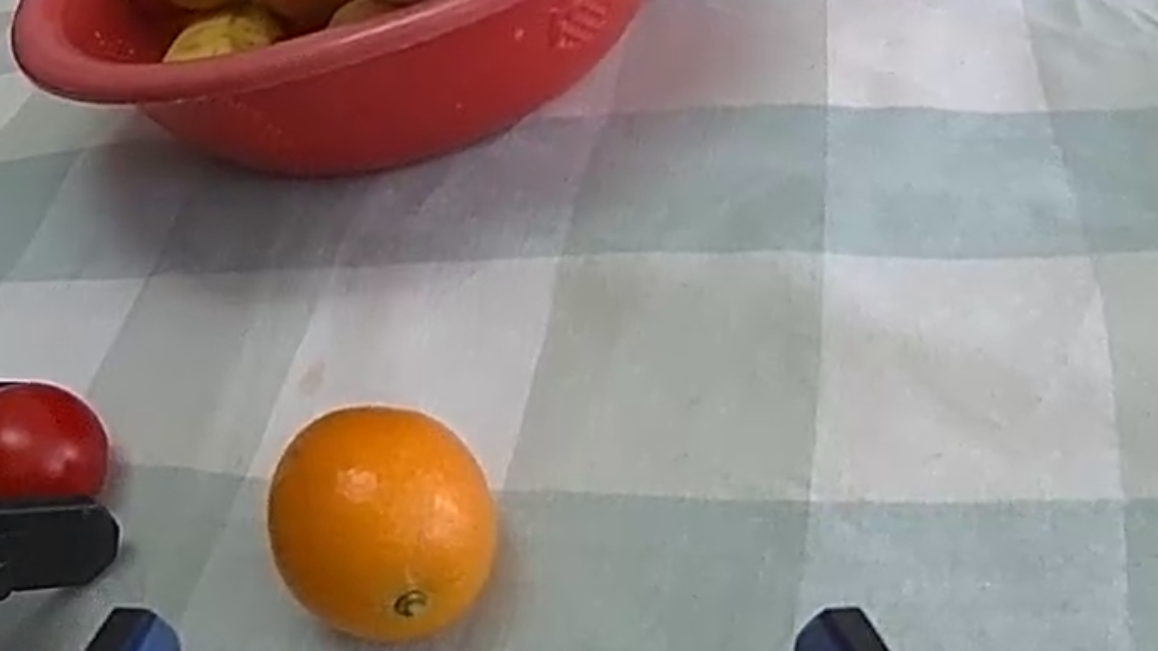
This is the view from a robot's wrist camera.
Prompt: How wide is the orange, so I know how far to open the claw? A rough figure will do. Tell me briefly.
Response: I'd put it at 0.04 m.

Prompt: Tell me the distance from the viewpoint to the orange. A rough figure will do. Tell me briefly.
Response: The orange sits about 0.15 m away.

